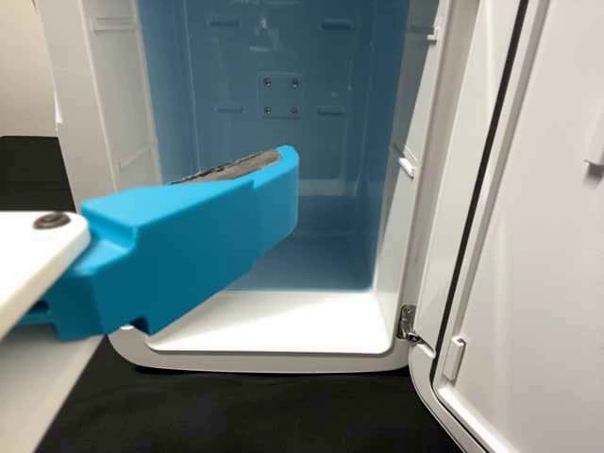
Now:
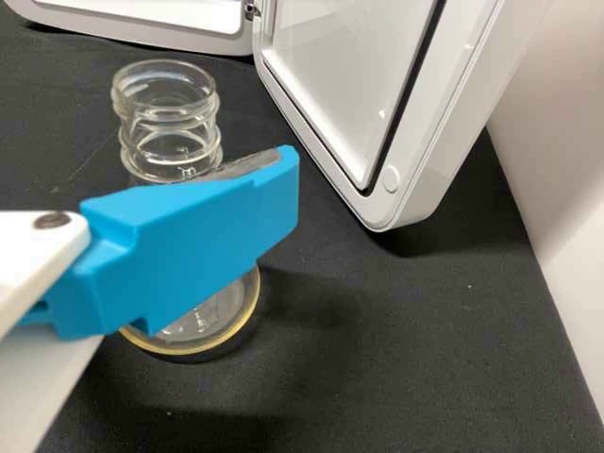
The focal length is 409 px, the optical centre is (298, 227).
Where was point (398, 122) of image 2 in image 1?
out of view
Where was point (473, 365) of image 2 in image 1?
out of view
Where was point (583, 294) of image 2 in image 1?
out of view
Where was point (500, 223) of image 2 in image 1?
out of view
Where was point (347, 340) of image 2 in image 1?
out of view
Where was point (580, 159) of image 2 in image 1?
out of view
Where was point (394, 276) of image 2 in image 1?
out of view
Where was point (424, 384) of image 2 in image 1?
out of view
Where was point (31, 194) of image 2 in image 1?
out of view
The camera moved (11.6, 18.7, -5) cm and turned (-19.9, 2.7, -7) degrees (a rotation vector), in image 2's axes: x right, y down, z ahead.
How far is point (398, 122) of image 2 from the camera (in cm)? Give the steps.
Same point in image 1: out of view, so can't triangulate
Depth by eye ≈ 22.8 cm
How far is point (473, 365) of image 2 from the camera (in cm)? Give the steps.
Same point in image 1: out of view, so can't triangulate
Depth by eye ≈ 22.5 cm
